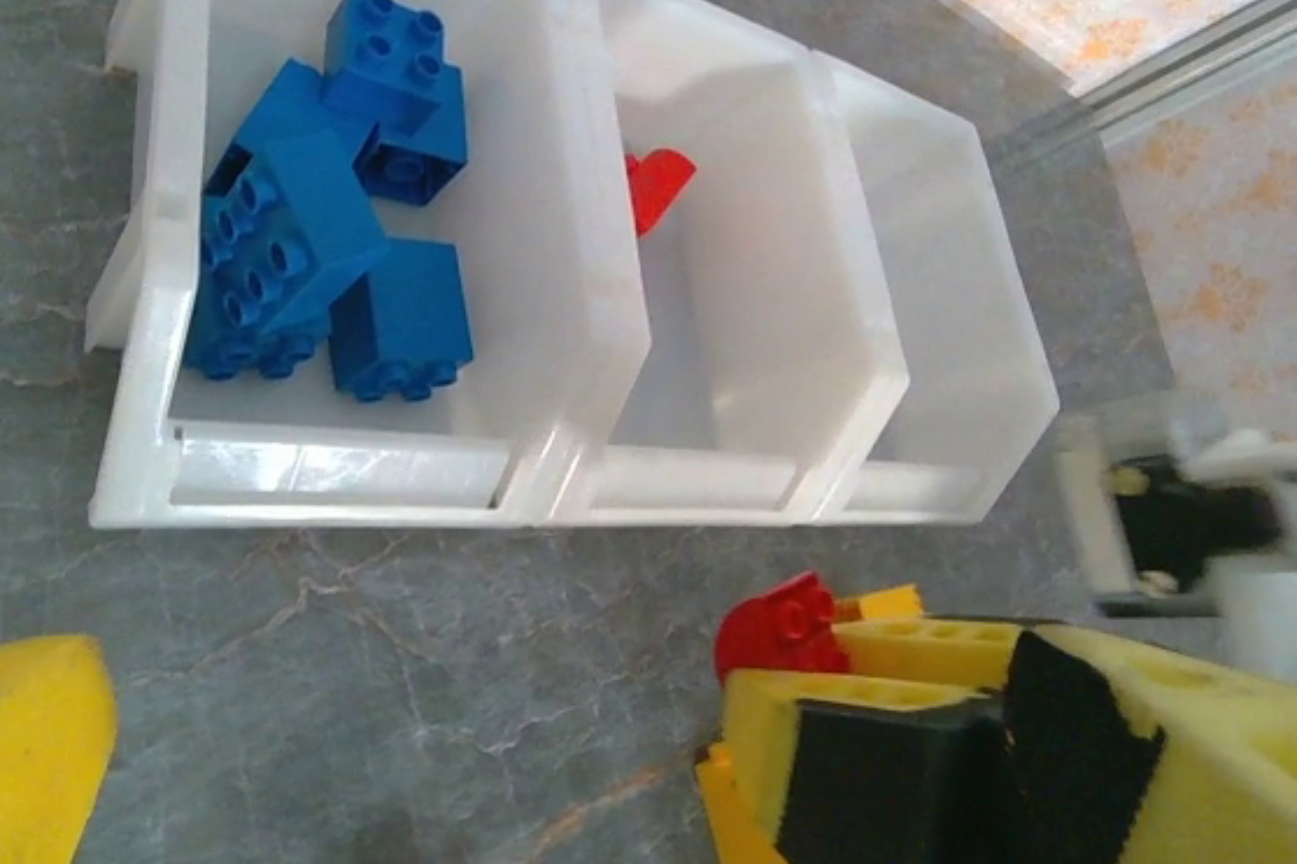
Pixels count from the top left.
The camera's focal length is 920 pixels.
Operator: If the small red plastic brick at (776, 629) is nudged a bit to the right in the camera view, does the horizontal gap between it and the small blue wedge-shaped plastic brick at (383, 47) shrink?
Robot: No
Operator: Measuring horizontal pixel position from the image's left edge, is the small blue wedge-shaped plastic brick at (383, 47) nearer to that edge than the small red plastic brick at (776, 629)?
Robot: Yes
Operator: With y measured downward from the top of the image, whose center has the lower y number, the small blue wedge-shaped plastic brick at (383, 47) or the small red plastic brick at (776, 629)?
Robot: The small blue wedge-shaped plastic brick
